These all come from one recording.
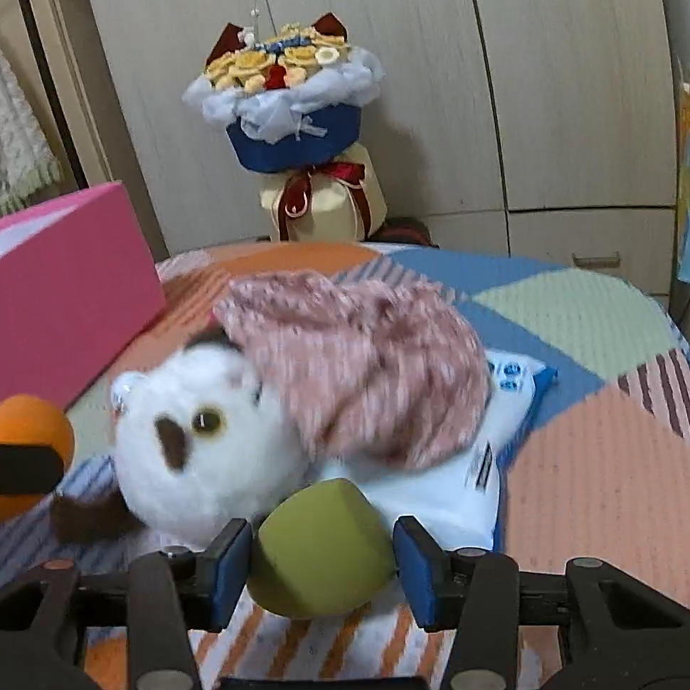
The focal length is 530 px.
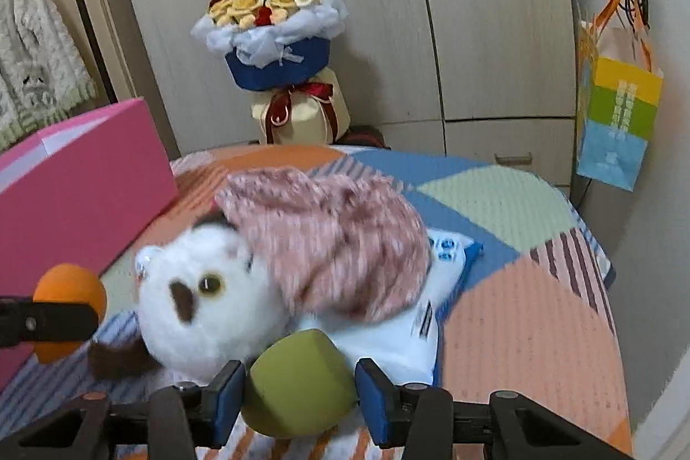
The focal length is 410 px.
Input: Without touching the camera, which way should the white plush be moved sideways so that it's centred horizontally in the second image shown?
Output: right
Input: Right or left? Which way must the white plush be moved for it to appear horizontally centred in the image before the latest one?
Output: right
